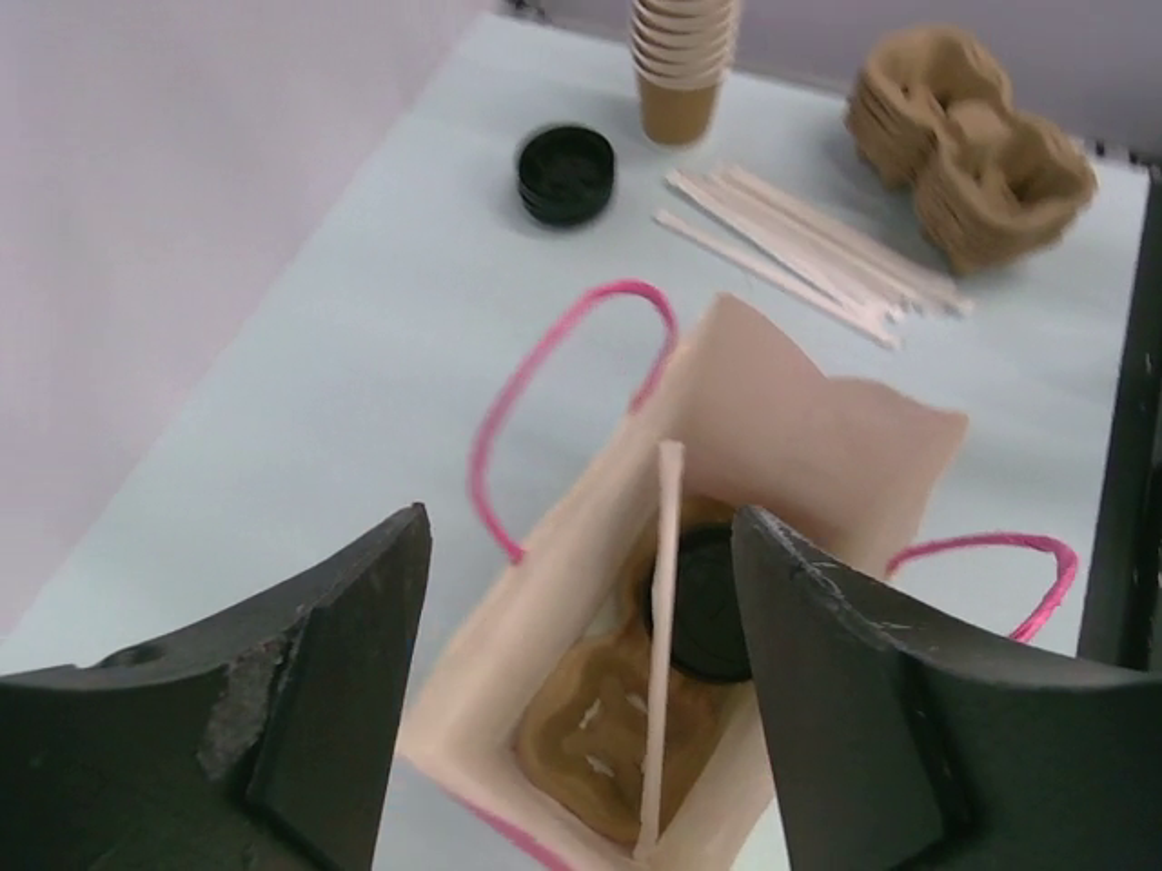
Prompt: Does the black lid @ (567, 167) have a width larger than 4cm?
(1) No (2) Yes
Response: 2

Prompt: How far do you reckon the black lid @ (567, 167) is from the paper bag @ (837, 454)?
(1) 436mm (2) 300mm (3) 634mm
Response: 1

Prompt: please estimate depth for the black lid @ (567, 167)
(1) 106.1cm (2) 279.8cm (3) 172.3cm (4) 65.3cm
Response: 4

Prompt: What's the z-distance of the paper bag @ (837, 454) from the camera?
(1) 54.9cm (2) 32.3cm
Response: 2

